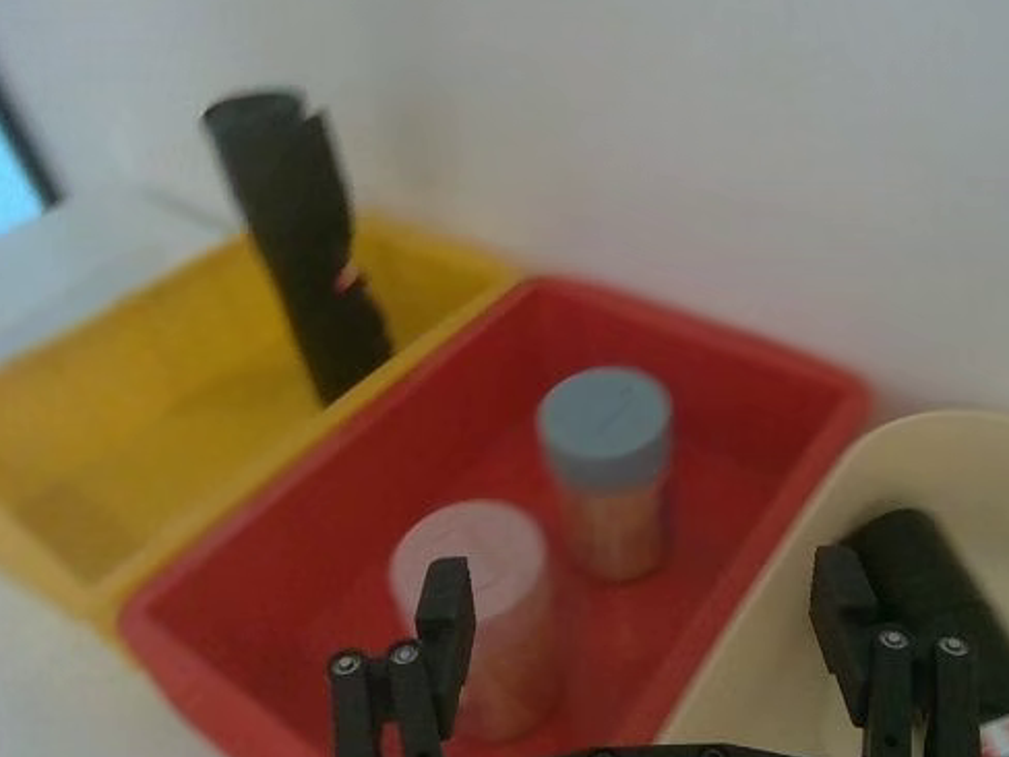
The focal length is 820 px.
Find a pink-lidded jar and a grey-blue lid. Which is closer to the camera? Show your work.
Pink-lidded jar: pixel (513, 683), depth ~ 29.1 cm
Grey-blue lid: pixel (606, 418), depth ~ 32.6 cm
Compare the depths: 29.1 < 32.6
Closer: pink-lidded jar
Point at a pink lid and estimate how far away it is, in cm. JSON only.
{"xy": [486, 532], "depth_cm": 28.5}
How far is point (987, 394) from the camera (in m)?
0.327
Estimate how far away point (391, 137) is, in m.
0.433
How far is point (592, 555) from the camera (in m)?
0.354
